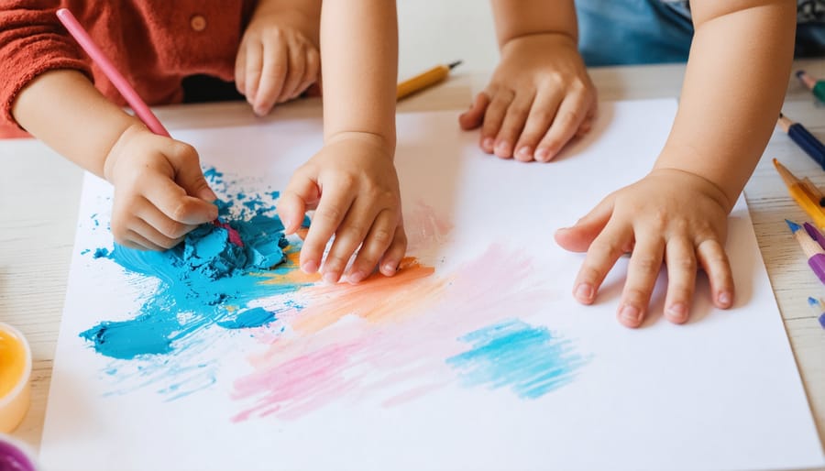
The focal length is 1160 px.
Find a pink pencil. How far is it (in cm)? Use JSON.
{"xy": [125, 91], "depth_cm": 62.8}
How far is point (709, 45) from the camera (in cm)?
61.7
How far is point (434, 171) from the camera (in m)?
0.648
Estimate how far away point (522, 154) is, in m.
0.652
